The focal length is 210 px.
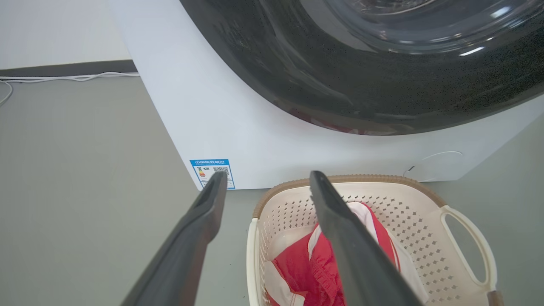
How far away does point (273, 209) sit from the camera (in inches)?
12.75

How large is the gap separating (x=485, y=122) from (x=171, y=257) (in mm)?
456

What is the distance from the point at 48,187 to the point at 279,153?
0.568m

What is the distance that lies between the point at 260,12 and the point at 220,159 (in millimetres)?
233

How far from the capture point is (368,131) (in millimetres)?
264

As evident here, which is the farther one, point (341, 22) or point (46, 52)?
point (46, 52)

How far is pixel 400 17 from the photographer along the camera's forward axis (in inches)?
8.21

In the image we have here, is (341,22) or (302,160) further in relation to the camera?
(302,160)

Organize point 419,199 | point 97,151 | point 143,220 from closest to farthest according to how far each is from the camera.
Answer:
1. point 419,199
2. point 143,220
3. point 97,151

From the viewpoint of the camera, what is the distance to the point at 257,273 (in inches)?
9.77

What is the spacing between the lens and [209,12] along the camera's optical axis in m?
0.164

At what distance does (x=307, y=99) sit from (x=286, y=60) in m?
0.048

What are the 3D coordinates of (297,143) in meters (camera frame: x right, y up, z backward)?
(0.042, 0.004, -0.325)

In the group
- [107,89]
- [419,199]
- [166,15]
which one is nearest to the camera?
[166,15]

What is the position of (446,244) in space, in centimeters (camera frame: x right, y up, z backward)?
(25.6, -14.4, -28.7)

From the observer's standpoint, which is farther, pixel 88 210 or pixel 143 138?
pixel 143 138

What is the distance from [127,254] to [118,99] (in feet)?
1.579

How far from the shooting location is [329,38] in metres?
0.199

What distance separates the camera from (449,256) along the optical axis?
0.281m

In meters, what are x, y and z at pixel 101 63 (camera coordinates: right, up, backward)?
(-0.536, 0.263, -0.634)

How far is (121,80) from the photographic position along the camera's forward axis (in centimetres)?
68.2

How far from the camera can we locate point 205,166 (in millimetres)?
362

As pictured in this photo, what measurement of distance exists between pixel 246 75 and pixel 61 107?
2.470ft
